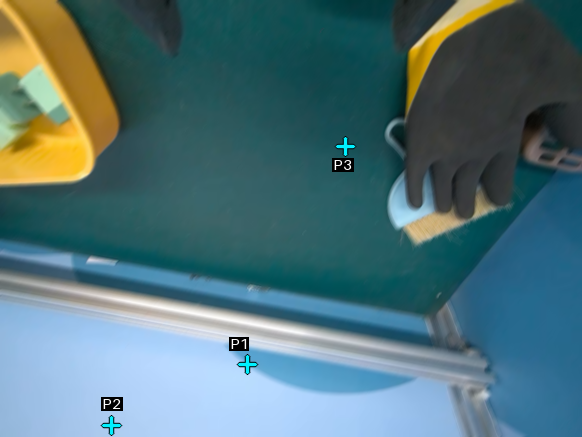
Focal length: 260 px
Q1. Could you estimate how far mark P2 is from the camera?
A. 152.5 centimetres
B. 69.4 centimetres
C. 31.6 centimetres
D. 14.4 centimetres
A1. C.

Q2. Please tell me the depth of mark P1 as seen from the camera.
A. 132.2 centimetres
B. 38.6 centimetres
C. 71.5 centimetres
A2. B.

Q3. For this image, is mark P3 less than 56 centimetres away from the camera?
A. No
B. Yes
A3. B.

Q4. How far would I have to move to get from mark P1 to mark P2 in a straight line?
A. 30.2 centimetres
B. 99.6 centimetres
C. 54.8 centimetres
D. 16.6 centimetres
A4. D.

